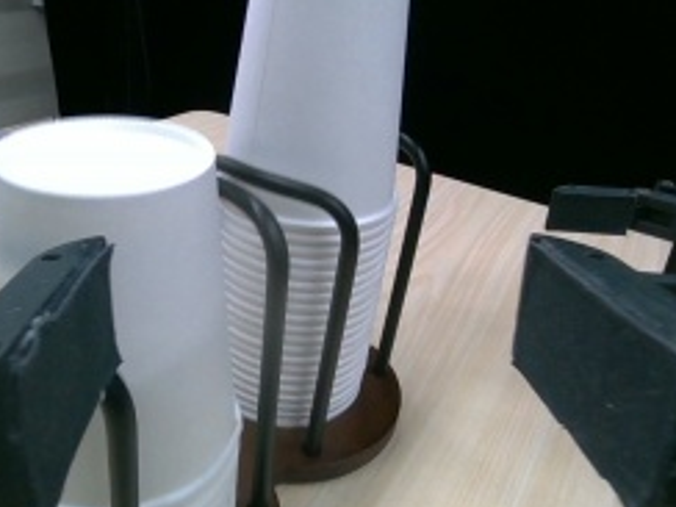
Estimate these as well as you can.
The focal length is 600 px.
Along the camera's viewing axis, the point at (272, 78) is 7.9 in out.
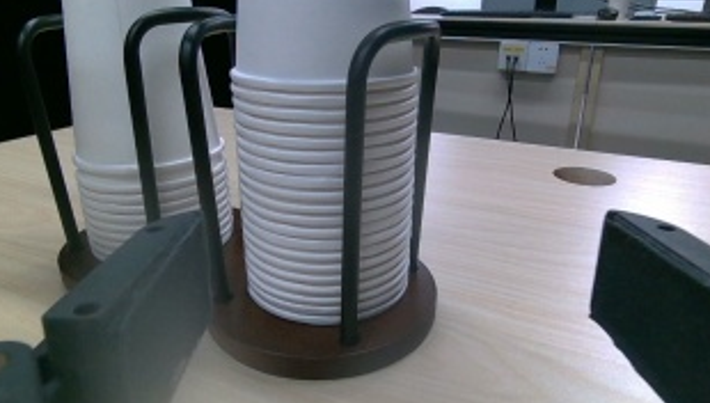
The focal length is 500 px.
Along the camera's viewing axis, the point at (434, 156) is 18.3 in out.
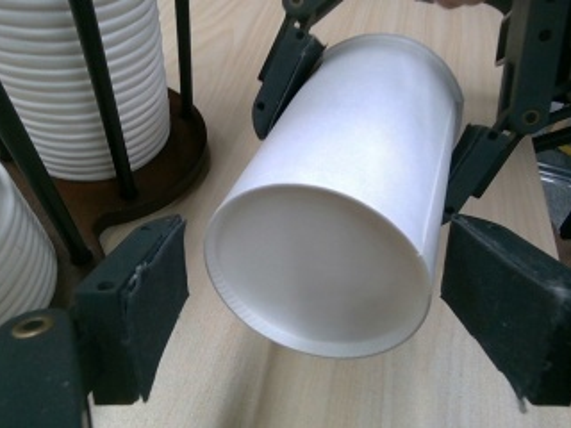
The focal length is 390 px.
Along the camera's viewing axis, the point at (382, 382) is 6.2 in out.
